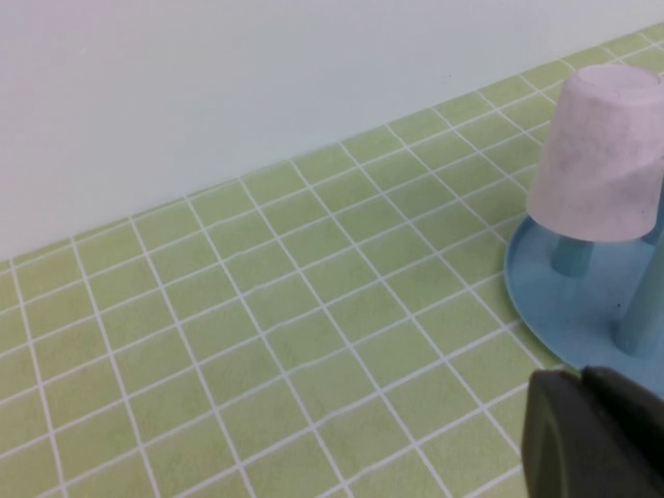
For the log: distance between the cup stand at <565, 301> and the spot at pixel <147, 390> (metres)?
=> 0.319
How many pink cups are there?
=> There is one pink cup.
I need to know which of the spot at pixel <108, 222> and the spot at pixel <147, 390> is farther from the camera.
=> spot at pixel <108, 222>
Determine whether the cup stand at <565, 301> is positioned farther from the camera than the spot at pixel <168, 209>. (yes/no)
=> no
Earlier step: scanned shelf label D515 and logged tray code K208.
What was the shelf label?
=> The shelf label was D515.
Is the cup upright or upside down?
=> The cup is upside down.
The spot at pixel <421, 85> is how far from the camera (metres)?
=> 0.667
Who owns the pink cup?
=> I can't tell from the photo who owns the pink cup.
